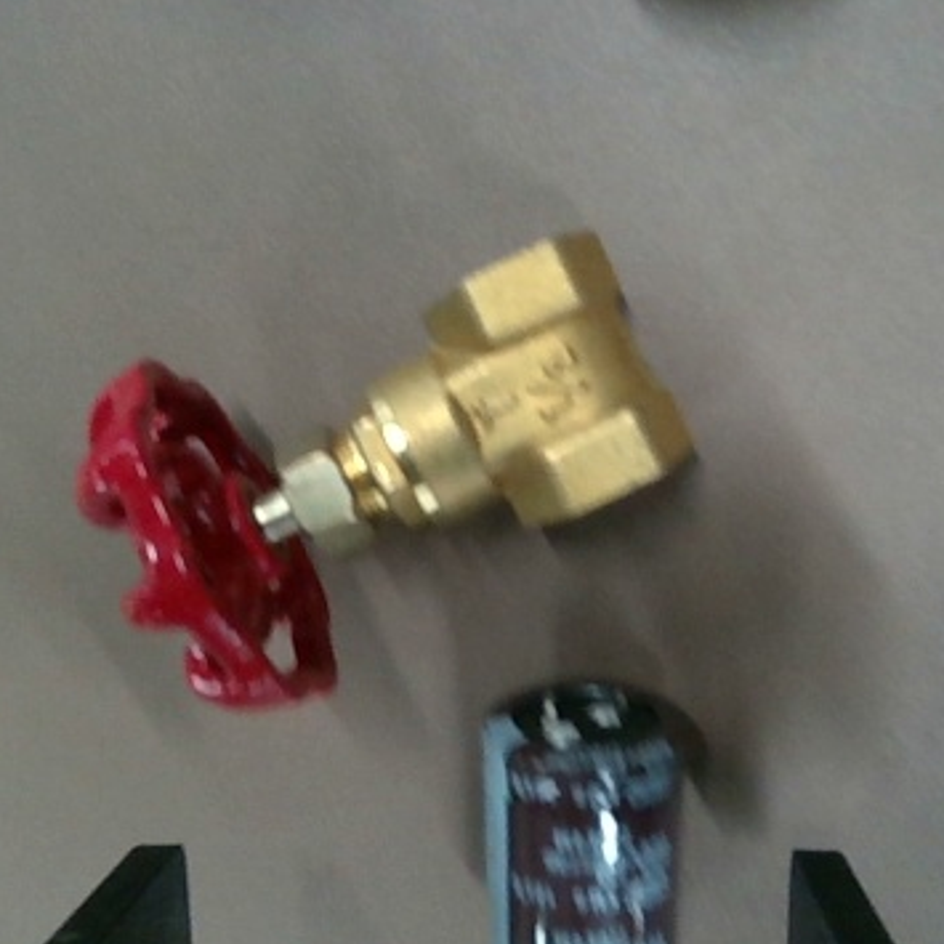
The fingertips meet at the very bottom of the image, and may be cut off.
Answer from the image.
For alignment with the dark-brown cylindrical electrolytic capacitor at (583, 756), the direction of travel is right.
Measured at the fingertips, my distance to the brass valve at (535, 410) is 82 mm.
